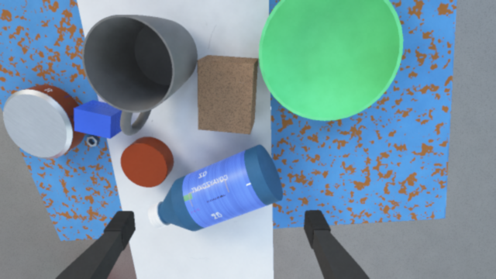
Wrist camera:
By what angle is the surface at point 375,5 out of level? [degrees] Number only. 59
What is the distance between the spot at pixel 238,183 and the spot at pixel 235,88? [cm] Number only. 10
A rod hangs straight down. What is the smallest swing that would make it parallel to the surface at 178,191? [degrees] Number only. 35
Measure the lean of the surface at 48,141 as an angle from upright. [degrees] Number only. 90
